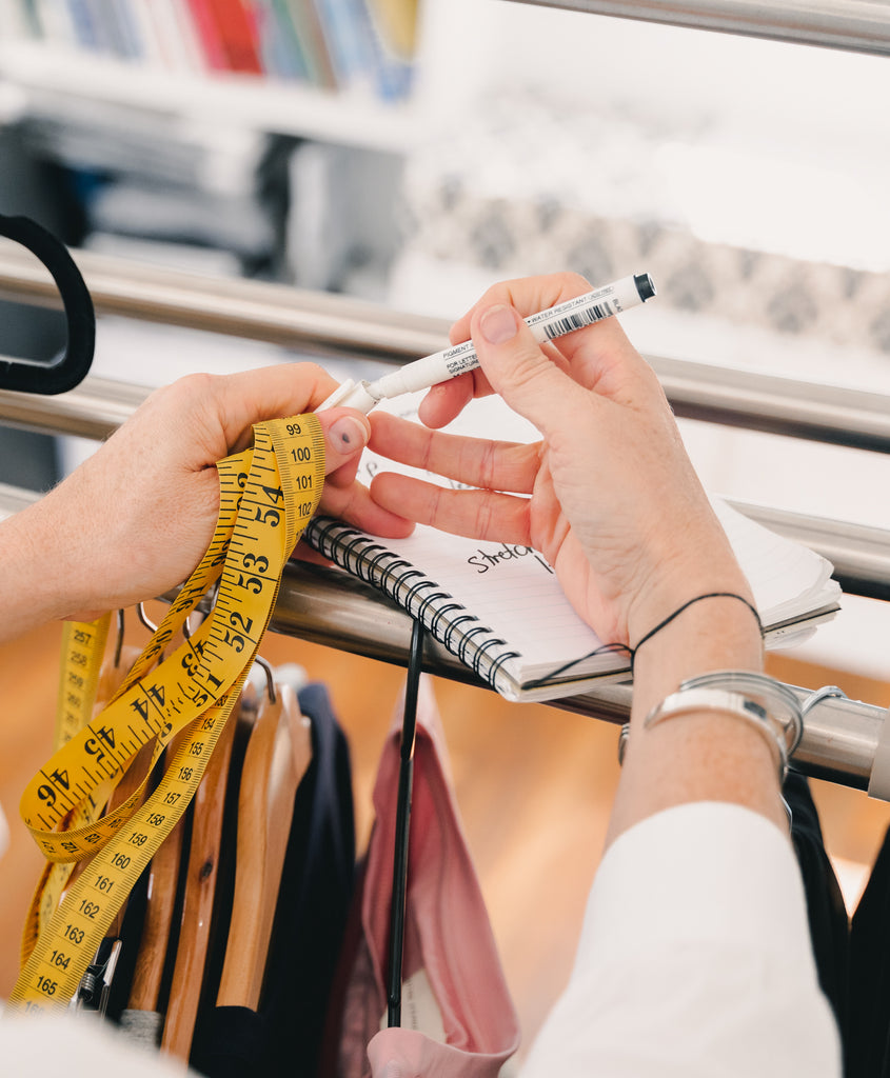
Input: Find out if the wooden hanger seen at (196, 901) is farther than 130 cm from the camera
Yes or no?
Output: No
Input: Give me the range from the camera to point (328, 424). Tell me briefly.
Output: Looks like 62.8 cm.
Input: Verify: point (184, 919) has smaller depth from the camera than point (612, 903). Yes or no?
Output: No
